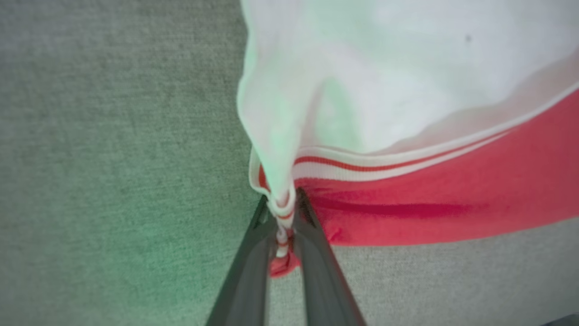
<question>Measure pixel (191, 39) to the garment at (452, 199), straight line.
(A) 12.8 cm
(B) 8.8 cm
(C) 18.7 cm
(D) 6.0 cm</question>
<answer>A</answer>
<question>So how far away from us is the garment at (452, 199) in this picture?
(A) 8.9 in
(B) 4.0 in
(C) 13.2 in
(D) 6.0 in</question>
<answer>B</answer>
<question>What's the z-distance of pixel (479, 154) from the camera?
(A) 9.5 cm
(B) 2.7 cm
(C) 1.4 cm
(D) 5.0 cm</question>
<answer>A</answer>
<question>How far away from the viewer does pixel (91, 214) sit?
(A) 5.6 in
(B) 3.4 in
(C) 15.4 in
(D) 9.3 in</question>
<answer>B</answer>
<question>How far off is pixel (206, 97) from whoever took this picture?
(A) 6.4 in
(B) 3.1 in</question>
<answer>B</answer>
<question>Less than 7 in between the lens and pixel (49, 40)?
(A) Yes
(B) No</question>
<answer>A</answer>
